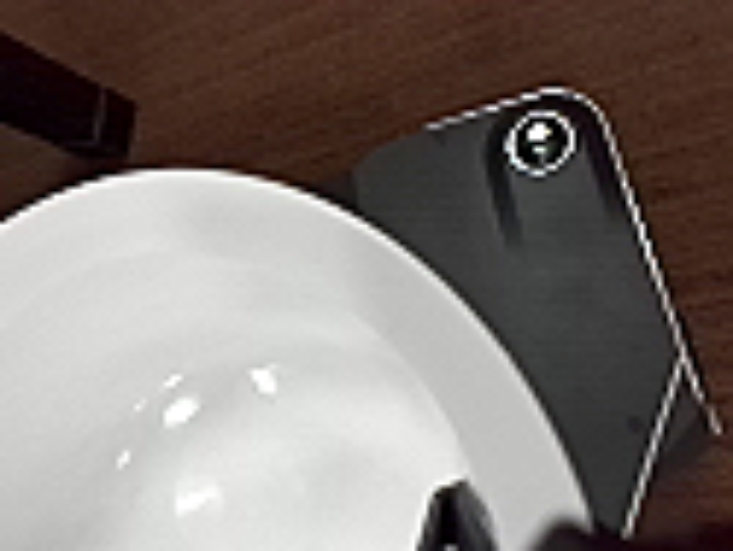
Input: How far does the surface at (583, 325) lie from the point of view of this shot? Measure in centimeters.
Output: 38.7
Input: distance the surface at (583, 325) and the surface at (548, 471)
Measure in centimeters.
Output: 28.8
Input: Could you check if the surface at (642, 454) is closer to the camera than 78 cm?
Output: yes
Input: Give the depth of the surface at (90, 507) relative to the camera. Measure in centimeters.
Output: 16.7
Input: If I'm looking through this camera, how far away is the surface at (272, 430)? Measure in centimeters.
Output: 16.3
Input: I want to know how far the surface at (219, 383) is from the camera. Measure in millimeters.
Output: 169
